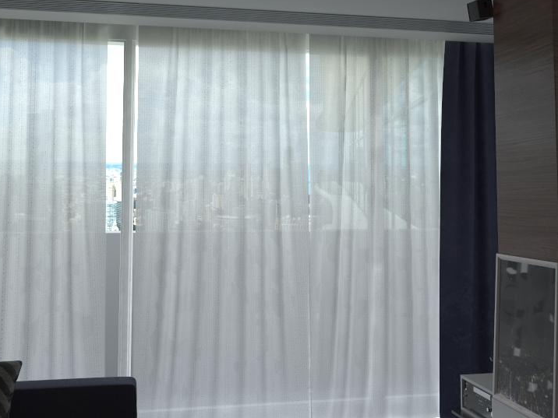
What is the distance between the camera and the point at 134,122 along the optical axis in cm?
440

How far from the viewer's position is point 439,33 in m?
4.42

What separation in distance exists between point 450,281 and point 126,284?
215 cm

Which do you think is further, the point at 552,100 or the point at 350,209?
the point at 350,209

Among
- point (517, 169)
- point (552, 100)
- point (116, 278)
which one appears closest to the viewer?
point (552, 100)

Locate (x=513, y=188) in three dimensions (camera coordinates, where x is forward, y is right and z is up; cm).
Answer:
(335, 113, 10)

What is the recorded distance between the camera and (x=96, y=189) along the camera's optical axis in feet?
14.0

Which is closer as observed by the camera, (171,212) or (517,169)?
(517,169)

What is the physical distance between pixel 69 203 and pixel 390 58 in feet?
7.62

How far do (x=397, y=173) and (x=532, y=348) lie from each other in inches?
68.5

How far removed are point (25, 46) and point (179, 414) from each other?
2484 millimetres

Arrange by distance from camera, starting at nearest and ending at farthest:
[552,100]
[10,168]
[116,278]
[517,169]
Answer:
1. [552,100]
2. [517,169]
3. [10,168]
4. [116,278]

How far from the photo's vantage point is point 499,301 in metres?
3.48

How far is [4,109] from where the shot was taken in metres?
4.16

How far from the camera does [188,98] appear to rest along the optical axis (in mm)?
4332

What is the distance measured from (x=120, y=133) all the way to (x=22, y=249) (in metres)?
0.93

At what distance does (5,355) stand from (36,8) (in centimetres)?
206

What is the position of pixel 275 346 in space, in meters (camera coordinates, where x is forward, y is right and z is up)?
(4.49, -0.02, -0.87)

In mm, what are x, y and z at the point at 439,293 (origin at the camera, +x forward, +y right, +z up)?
(4709, 1077, -563)

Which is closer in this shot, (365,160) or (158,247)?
(158,247)

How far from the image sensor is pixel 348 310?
457cm

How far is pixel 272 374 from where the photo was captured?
451 centimetres

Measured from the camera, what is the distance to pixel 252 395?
14.7ft
